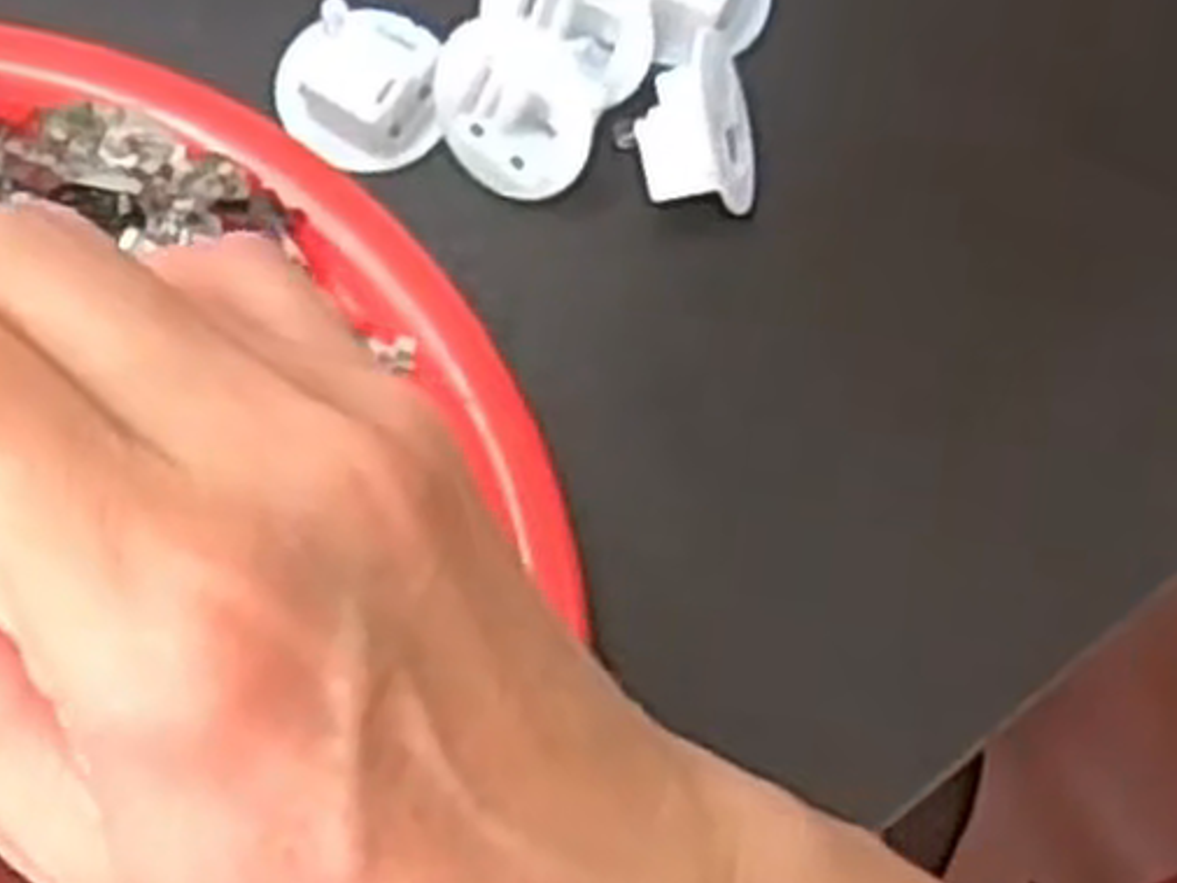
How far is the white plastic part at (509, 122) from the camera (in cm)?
33.7
